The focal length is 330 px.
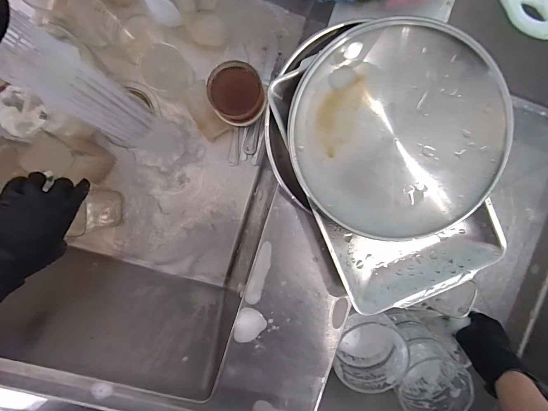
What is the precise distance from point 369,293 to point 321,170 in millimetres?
114

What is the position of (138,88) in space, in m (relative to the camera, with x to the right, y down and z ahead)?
(-0.223, -0.192, 0.547)

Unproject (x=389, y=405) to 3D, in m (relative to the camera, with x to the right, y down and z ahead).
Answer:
(0.149, 0.258, 0.429)

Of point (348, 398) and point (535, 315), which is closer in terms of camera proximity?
point (348, 398)

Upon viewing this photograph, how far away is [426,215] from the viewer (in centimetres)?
26.7

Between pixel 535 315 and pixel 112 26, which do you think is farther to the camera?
pixel 535 315

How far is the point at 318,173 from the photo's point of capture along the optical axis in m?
0.271

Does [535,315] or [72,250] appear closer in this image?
[72,250]

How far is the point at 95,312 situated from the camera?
17.47 inches

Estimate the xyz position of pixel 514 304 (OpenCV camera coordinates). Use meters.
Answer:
(0.459, 0.190, 0.634)

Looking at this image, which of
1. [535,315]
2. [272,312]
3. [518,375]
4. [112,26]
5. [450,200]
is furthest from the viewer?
[535,315]

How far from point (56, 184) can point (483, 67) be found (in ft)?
1.493

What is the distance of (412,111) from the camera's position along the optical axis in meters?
0.269

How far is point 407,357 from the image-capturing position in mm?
369

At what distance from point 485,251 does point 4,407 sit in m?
0.431

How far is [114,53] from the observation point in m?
0.525

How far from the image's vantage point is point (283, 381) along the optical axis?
316 mm

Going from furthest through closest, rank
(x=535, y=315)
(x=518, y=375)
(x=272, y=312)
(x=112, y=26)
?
(x=535, y=315) > (x=112, y=26) > (x=518, y=375) > (x=272, y=312)

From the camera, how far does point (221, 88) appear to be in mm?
479

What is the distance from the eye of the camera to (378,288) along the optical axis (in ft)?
0.949

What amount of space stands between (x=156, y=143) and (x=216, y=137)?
4.21 inches

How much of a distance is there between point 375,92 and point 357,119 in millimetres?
27

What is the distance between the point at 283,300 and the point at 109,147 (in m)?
0.419
